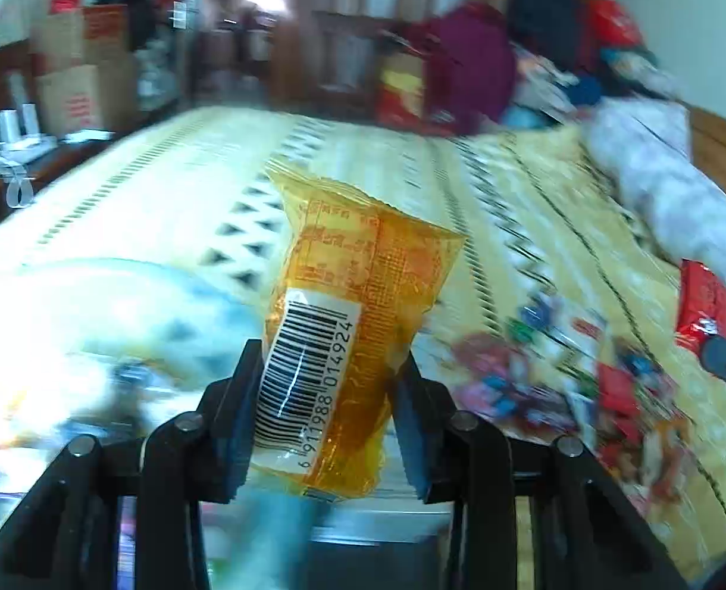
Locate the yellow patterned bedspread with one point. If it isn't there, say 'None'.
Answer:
(523, 219)
